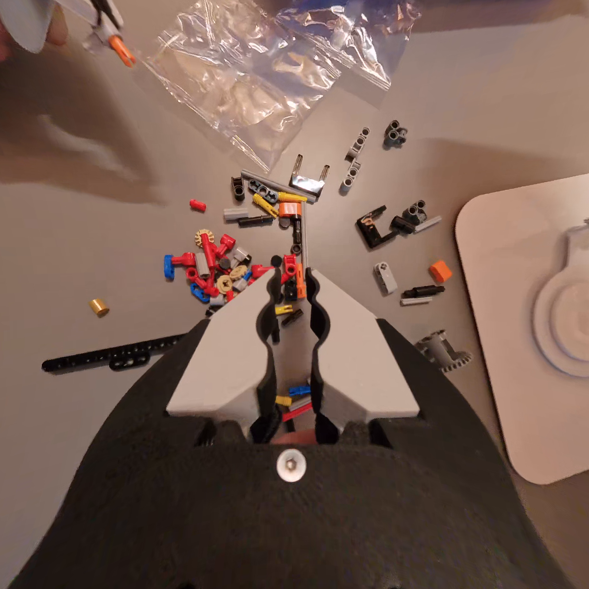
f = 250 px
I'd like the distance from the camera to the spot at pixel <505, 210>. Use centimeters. 19.4 cm.
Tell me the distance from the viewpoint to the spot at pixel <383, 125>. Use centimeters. 19.0 cm.
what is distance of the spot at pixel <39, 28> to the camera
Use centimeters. 11.8 cm.
